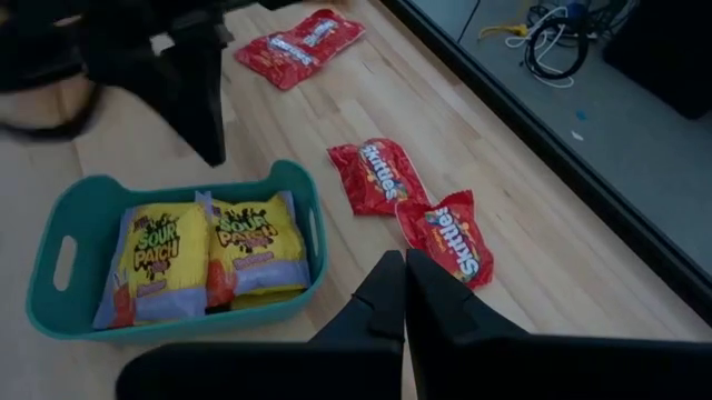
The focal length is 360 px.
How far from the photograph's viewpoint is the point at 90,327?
0.219m

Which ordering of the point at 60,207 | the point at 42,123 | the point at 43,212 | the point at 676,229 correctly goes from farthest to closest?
the point at 676,229
the point at 42,123
the point at 43,212
the point at 60,207

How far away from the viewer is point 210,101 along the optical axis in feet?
0.679

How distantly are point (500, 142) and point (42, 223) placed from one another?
1.313 ft

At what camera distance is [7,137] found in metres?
0.302

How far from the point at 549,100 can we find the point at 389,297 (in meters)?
2.009

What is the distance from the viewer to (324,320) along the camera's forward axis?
0.252 meters

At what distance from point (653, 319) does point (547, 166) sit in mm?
156

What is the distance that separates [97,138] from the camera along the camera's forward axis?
0.312m

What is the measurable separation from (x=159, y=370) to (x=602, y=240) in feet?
1.209

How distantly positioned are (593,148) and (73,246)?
74.01 inches

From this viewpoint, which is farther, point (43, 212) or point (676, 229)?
point (676, 229)

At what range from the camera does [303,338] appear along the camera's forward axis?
0.244 m

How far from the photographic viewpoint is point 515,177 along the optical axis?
347 millimetres

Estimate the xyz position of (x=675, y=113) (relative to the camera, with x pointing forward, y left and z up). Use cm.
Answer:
(182.9, -162.2, 44.9)

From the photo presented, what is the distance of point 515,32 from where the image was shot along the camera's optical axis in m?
2.074

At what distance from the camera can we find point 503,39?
2029 mm

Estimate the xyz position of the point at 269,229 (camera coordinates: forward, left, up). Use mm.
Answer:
(243, 59, -19)

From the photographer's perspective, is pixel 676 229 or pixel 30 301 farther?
pixel 676 229

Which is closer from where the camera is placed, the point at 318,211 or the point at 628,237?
the point at 318,211

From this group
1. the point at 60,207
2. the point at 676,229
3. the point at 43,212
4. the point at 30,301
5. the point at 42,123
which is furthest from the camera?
the point at 676,229

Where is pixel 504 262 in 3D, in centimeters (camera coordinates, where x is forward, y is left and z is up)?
(29.4, -11.9, -5.0)

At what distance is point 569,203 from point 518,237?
0.071 meters
